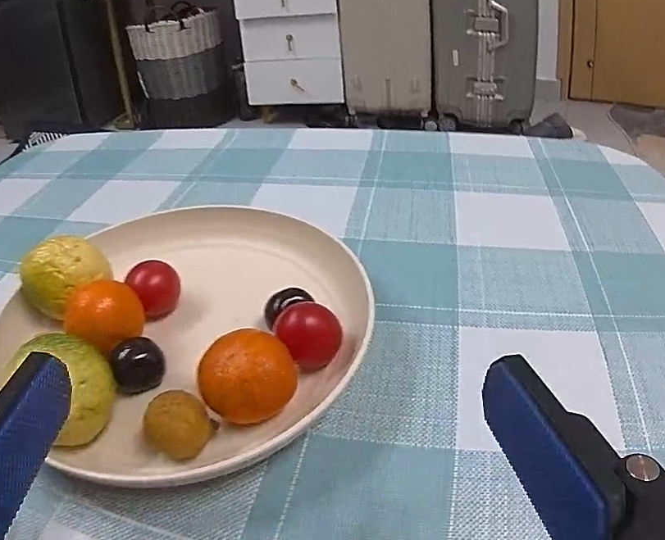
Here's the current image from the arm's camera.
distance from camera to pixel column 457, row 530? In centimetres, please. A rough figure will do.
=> approx. 18 centimetres
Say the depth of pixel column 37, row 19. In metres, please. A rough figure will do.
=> approx. 1.74 metres
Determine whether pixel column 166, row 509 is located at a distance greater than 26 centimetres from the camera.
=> no
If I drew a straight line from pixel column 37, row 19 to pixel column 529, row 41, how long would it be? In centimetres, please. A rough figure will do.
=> approx. 205 centimetres
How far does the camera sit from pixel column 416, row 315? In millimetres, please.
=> approx. 292 millimetres
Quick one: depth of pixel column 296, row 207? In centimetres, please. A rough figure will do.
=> approx. 41 centimetres
